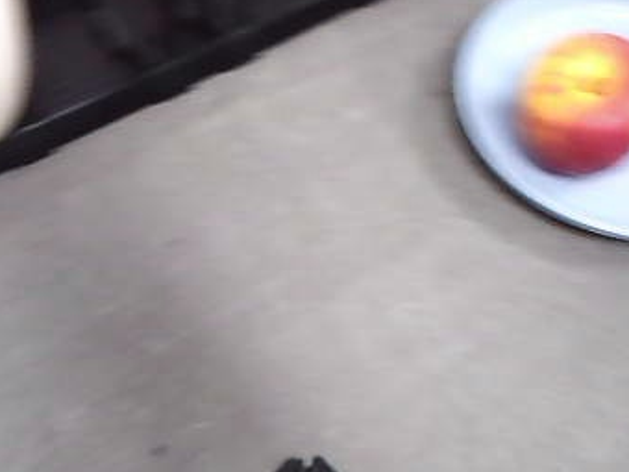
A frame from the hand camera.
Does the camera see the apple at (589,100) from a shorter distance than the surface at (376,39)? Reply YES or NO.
YES
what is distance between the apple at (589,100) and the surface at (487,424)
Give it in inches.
approx. 7.1 inches
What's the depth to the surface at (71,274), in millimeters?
approx. 461 millimeters
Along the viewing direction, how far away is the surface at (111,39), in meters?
approx. 0.534 meters
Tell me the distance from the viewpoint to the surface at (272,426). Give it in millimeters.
approx. 414 millimeters
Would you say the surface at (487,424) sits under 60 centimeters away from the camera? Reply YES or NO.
YES
